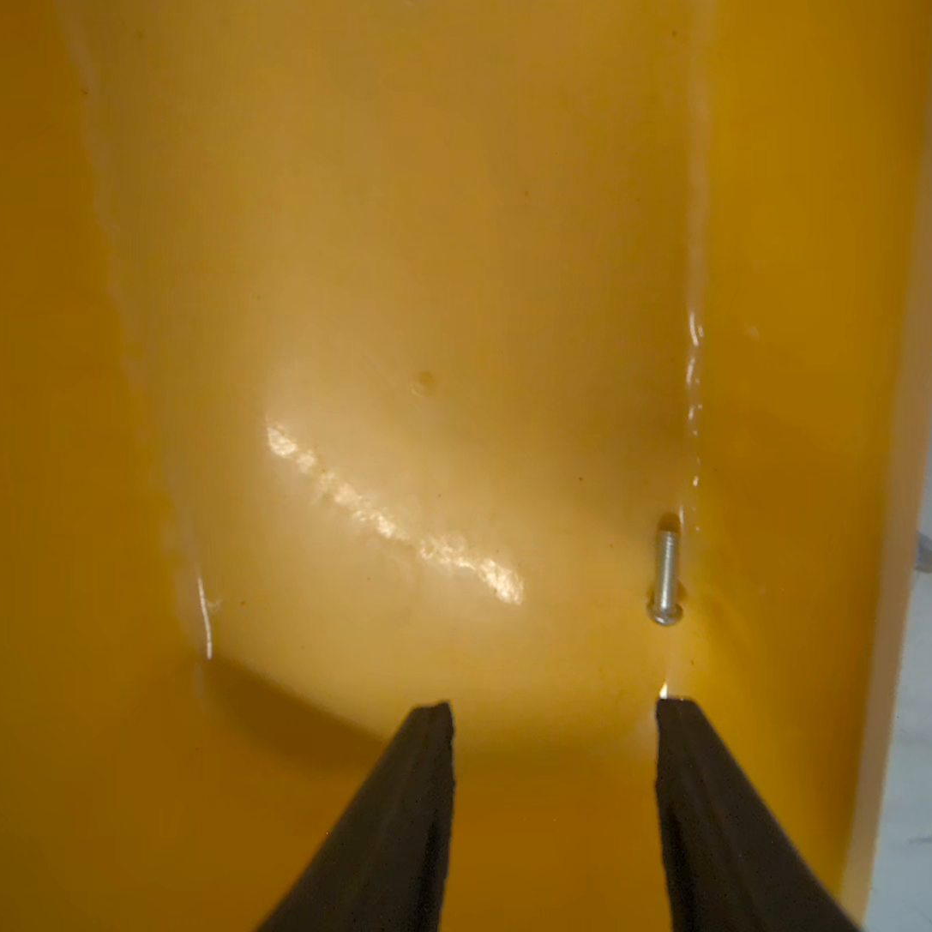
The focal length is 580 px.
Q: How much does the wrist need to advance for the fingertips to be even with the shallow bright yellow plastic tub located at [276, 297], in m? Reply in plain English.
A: Measured along the approach axis, the fingertips are short of the shallow bright yellow plastic tub located at [276, 297] by 0.071 m.
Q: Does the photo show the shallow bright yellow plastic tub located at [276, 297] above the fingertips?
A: Yes.
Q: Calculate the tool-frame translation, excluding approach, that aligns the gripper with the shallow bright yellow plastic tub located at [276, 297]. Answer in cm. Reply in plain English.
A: The alignment correction needed for the shallow bright yellow plastic tub located at [276, 297] in the gripper's own frame is 6.6 cm to the left and 4.8 cm up.
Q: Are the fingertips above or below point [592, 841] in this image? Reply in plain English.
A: In the image, the fingertips are above point [592, 841].
